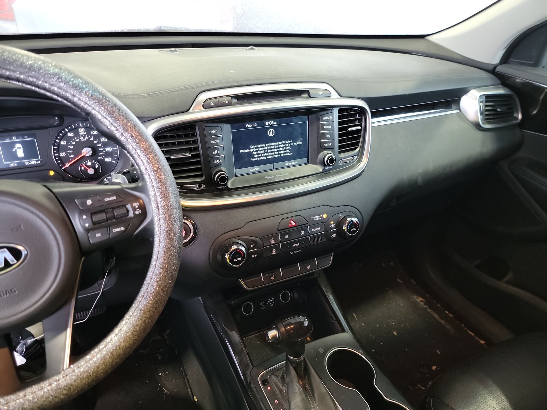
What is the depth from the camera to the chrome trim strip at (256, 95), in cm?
65.8
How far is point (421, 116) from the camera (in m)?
0.852
